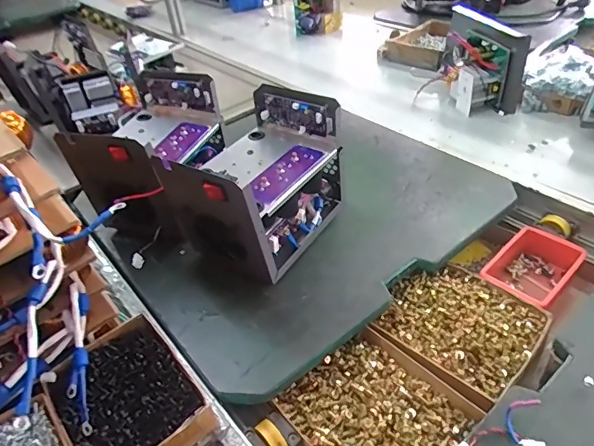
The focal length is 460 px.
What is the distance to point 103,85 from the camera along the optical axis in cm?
106.4

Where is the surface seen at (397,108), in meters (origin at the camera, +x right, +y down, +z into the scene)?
(0.246, -0.281, 1.119)

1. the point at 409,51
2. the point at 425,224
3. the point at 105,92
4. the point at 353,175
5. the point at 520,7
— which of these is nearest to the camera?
the point at 425,224

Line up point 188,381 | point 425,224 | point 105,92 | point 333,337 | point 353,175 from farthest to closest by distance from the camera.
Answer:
point 105,92
point 353,175
point 425,224
point 333,337
point 188,381

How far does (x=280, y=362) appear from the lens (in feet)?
1.799

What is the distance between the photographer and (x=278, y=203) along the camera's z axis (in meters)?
0.586

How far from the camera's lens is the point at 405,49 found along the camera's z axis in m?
1.233

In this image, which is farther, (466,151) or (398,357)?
(466,151)

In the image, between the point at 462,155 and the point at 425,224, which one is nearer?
the point at 425,224

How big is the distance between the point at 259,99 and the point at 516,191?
45.2cm

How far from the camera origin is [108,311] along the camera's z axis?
1.879 ft

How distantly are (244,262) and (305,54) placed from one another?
103.8 centimetres

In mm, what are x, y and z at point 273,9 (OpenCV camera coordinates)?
(-93, -865, 1853)

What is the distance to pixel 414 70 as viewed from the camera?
114.8cm

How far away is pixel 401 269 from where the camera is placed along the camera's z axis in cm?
64.7

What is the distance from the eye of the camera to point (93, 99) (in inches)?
42.46

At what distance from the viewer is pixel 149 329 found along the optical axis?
57.0 centimetres

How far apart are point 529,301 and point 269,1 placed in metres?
1.611

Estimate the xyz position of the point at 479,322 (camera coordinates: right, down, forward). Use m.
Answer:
(0.241, 0.131, 0.602)

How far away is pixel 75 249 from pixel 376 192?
0.476 metres

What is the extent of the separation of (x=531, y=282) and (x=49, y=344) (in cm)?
67.0

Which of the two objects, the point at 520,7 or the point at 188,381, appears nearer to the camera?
the point at 188,381

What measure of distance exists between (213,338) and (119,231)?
313 mm
